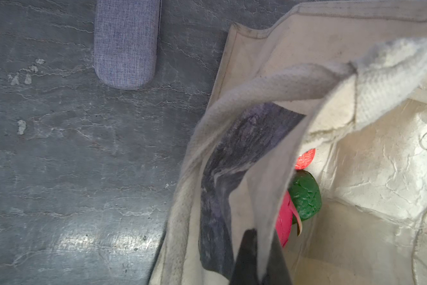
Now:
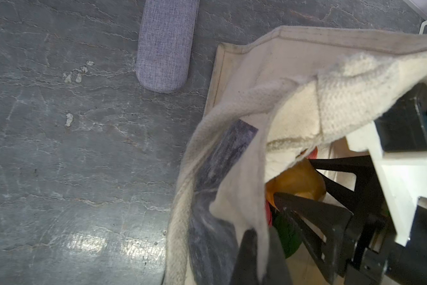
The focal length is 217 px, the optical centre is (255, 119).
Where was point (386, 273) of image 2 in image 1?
moved
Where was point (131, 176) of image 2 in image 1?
[102, 182]
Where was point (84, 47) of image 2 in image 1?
[30, 43]
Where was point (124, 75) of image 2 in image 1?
[82, 72]
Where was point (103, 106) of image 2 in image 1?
[61, 109]
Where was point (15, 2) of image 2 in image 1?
out of view
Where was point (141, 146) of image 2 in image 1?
[110, 149]
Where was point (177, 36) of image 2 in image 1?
[138, 25]
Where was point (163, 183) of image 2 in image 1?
[138, 187]
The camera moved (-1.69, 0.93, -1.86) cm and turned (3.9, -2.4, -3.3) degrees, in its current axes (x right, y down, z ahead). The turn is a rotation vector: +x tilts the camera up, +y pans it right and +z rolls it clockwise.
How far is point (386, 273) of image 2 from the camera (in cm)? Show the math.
In image 1: it moved, so can't triangulate
Depth ≈ 15.7 cm
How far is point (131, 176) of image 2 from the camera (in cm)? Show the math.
In image 1: (102, 182)
Lens distortion: small
Corrected for the turn = (102, 182) rotated by (-3.9, 2.4, 3.3) degrees = (109, 188)
Parallax in x = 109 - 131 = -22 px
Pixels from centre = 109 - 255 = -146 px
Depth = (focal length * move right - pixels from centre * move ahead) / parallax = (217 * (-1.69) - (-146) * (-1.86)) / (-22) = (-366.73 - 271.56) / (-22) = -638.29 / (-22) = 29.0 cm
